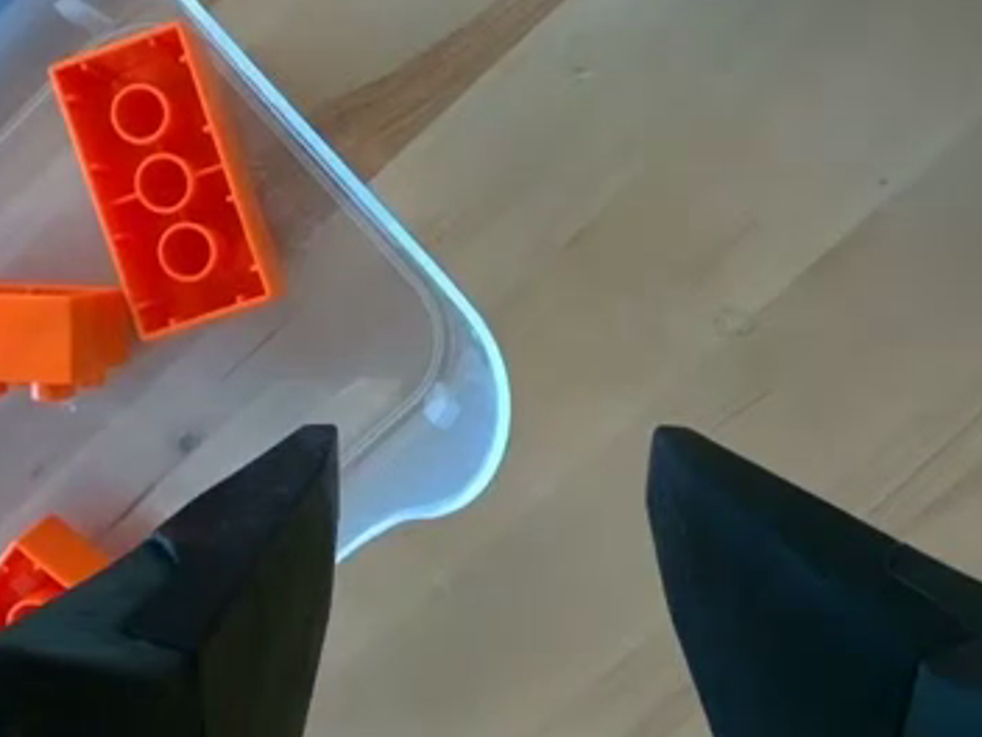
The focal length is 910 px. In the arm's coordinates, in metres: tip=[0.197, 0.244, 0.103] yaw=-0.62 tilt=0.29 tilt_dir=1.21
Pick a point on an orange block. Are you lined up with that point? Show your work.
Orange block: pixel (51, 556)
Going straight down, the gripper lands at: (508, 417)
Offset right in the picture ≈ -0.109 m
Offset up in the picture ≈ -0.046 m
Picture right, in the arm's axes = (cos(yaw), sin(yaw)) = (cos(-0.62), sin(-0.62)) = (0.814, -0.581)
Picture up, in the arm's axes = (-sin(yaw), cos(yaw)) = (0.581, 0.814)
Move = offset right × picture right + offset up × picture up = -0.109 × (0.814, -0.581) + (-0.046) × (0.581, 0.814) = (-0.115, 0.026) m
Goal = tip + move = (0.197, 0.244) + (-0.115, 0.026) = (0.082, 0.270) m
Distance to move = √((-0.115)² + 0.026²) = 0.118 m
Lined up (within 0.02 m)? 0.118 ≥ 0.02, so no
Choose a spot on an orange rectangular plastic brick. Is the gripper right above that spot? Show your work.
Orange rectangular plastic brick: pixel (171, 185)
Going straight down, the gripper lands at: (508, 417)
Offset right in the picture ≈ -0.075 m
Offset up in the picture ≈ 0.042 m
Picture right, in the arm's axes = (cos(yaw), sin(yaw)) = (cos(-0.62), sin(-0.62)) = (0.814, -0.581)
Picture up, in the arm's axes = (-sin(yaw), cos(yaw)) = (0.581, 0.814)
Move = offset right × picture right + offset up × picture up = -0.075 × (0.814, -0.581) + 0.042 × (0.581, 0.814) = (-0.037, 0.078) m
Goal = tip + move = (0.197, 0.244) + (-0.037, 0.078) = (0.160, 0.322) m
Distance to move = √((-0.037)² + 0.078²) = 0.086 m
Lined up (within 0.02 m)? 0.086 ≥ 0.02, so no
